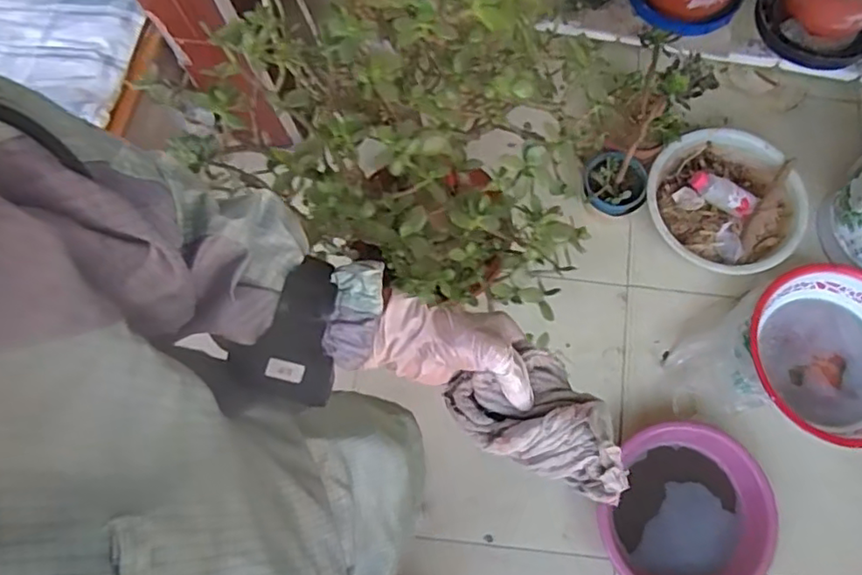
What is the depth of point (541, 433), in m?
0.420
